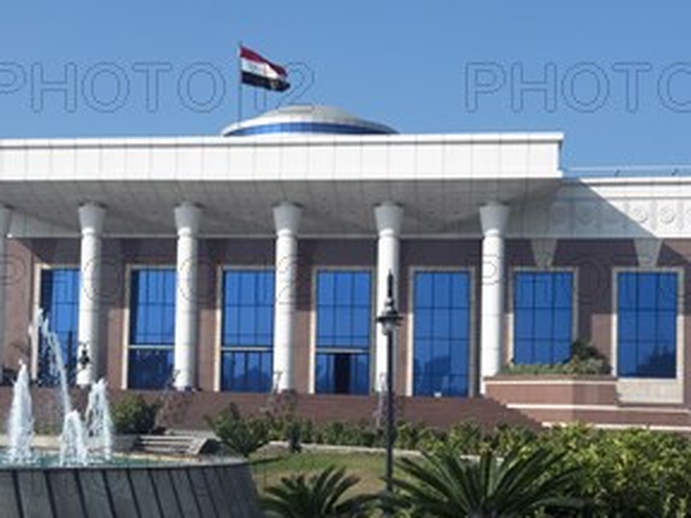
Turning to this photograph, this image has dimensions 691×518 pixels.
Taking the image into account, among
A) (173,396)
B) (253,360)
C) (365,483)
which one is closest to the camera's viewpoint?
(365,483)

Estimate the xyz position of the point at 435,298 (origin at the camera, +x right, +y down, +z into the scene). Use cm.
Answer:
(380, 171, 5348)

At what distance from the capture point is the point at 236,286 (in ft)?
178

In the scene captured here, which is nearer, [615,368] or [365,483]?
[365,483]

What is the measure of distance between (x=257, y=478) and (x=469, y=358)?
26.2 metres

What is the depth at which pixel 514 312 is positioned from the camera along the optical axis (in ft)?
172

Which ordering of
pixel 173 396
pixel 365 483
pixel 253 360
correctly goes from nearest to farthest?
pixel 365 483 < pixel 173 396 < pixel 253 360

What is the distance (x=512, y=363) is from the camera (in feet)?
166

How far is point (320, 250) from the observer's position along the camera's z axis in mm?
54355

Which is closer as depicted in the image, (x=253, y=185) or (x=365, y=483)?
(x=365, y=483)

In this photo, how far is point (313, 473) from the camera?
2732 cm

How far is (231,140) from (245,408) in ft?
34.5

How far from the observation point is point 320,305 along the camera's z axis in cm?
5384

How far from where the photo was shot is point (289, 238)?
4927 cm

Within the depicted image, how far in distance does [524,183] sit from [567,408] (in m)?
8.44

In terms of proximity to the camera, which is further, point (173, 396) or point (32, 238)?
point (32, 238)

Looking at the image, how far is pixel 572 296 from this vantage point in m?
51.9

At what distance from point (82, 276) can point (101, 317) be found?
2.98 metres

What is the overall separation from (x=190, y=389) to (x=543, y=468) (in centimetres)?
3905

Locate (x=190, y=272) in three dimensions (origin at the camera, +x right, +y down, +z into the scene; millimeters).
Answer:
(-6231, 517, 49682)

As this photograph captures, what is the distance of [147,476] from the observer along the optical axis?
55.1 ft

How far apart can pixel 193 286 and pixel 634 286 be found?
17916 millimetres

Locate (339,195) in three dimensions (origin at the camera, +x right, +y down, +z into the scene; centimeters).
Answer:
(-26, -243, 4810)
